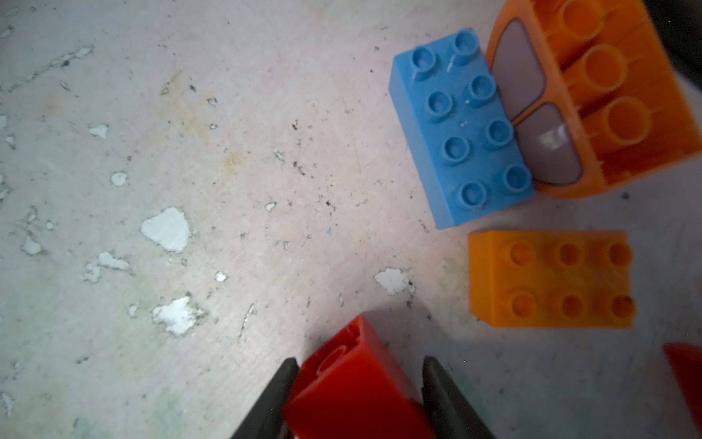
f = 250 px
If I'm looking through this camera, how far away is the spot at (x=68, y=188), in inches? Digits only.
4.5
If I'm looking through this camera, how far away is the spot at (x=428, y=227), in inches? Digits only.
4.3
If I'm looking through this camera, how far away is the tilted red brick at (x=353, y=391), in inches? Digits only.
2.8
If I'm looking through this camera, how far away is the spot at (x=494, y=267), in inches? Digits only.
3.4
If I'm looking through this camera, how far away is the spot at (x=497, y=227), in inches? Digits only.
4.3
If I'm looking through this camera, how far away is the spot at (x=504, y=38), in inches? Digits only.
3.3
